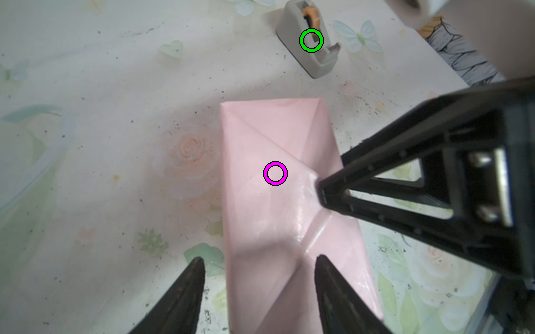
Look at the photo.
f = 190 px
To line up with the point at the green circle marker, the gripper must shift right.
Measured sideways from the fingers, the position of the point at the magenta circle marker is 1.0 cm to the right.
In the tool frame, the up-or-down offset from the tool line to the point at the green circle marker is 11.4 cm up.
